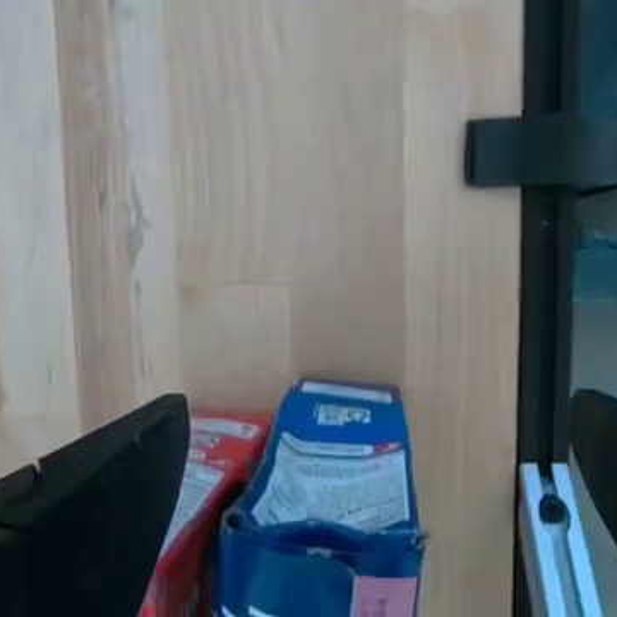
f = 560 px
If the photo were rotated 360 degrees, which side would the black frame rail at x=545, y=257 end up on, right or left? right
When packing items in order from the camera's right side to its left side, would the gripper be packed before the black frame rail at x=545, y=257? no
